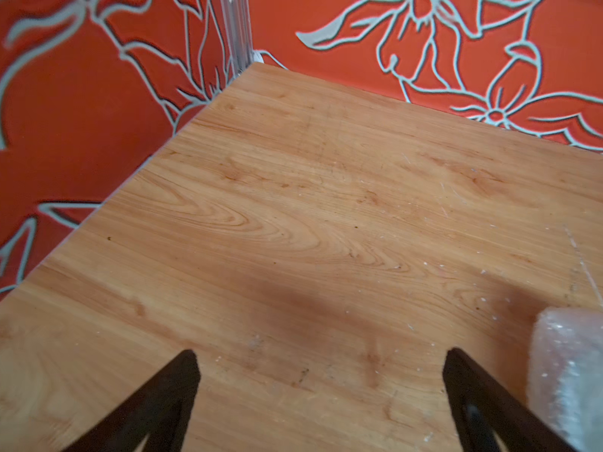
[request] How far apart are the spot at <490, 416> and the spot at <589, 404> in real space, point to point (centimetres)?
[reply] A string stretched from the spot at <490, 416> to the spot at <589, 404> would measure 19 centimetres.
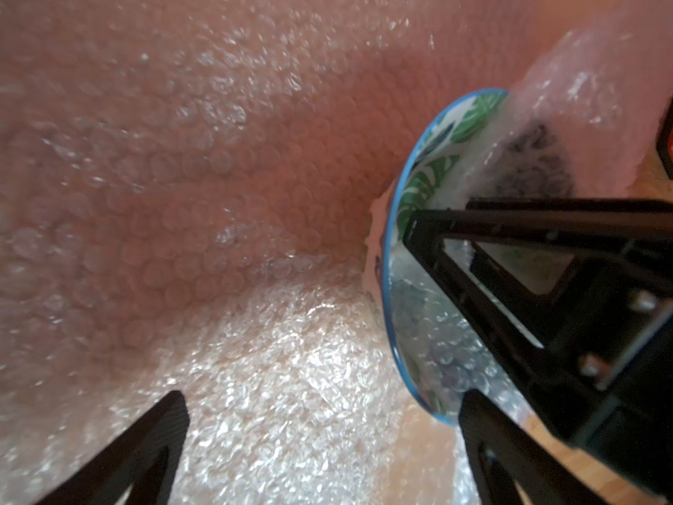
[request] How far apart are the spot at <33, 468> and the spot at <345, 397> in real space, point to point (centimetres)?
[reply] A string stretched from the spot at <33, 468> to the spot at <345, 397> would measure 13 centimetres.
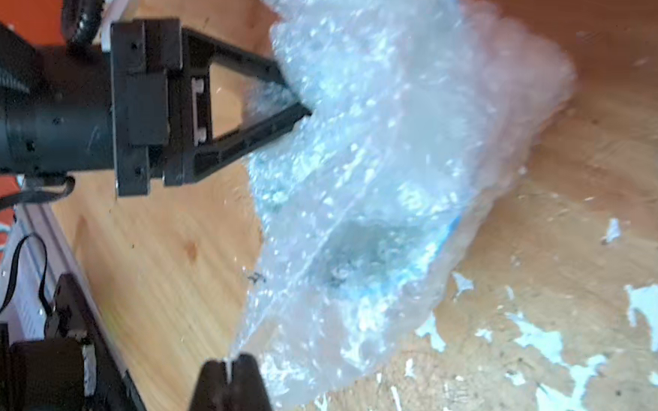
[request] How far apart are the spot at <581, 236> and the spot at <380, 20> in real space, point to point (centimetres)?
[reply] A string stretched from the spot at <581, 236> to the spot at <380, 20> would measure 10 centimetres.
